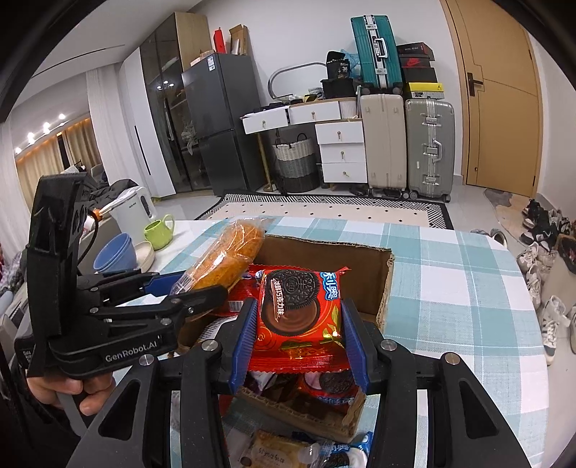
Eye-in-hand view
Question: distance from the spot at pixel (165,325) to the spot at pixel (234,184)? In cm, please. Answer in JSON.
Answer: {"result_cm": 235.5}

Question: distance from the spot at pixel (265,145) to the spot at pixel (154,314)? In cm, please. Answer in JSON.
Answer: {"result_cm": 231.8}

Question: distance from the spot at pixel (256,363) to the spot at pixel (479,319)? In cm, please. Answer in JSON.
Answer: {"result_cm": 29.3}

Question: what is distance of the spot at pixel (219,298) to the camera
In cm, please. Answer in JSON.
Answer: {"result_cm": 15.4}

